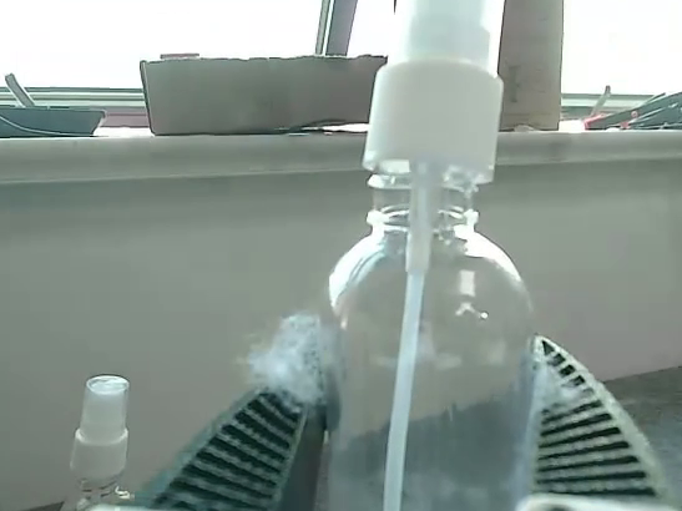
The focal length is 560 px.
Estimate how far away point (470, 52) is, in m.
0.093
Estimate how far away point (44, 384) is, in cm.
41.1
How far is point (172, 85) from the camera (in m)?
0.392
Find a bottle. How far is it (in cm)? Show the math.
Pixel: (99, 455)
Edge pixels: (72, 445), (126, 456)
Apparent span = √((126 − 72)² + (456 − 445)²) = 55 px
Physical span ≈ 2.3 cm
Distance = focal length × physical span / apparent span = 560 × 2.3 / 55 = 23.4 cm
